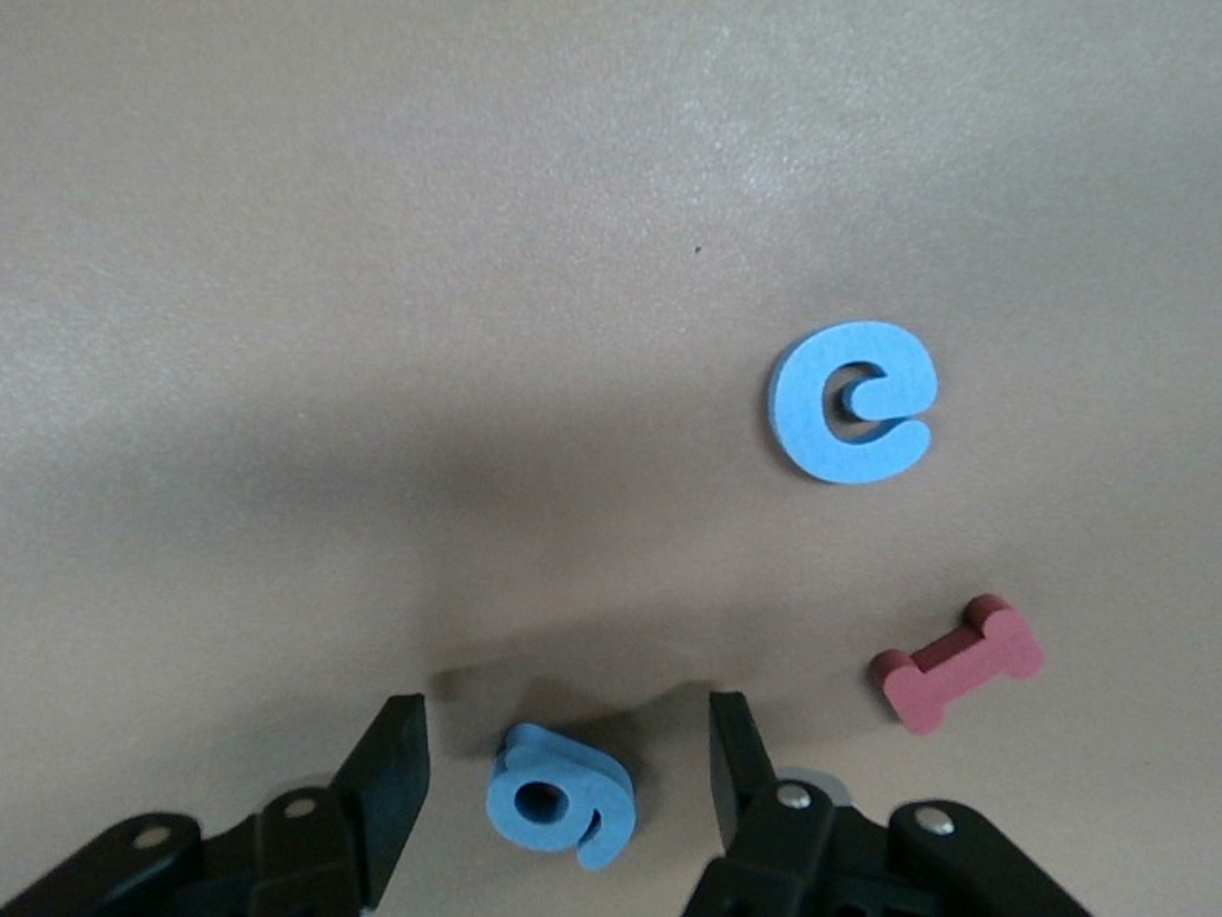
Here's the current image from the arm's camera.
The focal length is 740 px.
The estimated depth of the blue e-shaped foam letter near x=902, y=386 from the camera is 14.0 cm.
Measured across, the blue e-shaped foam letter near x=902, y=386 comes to 3.1 cm.
